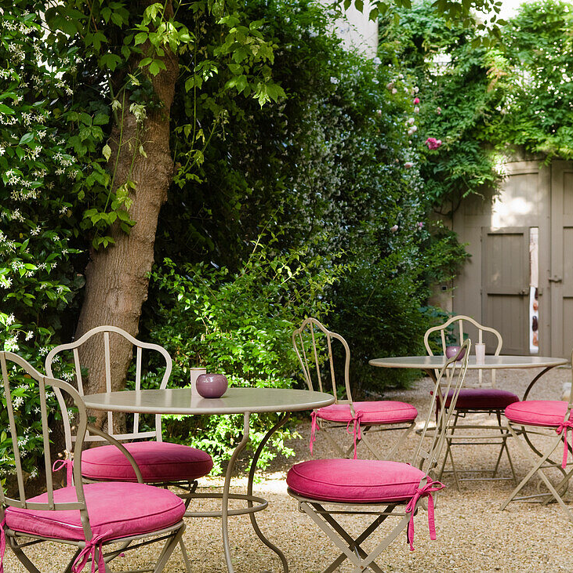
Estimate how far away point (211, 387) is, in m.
2.461
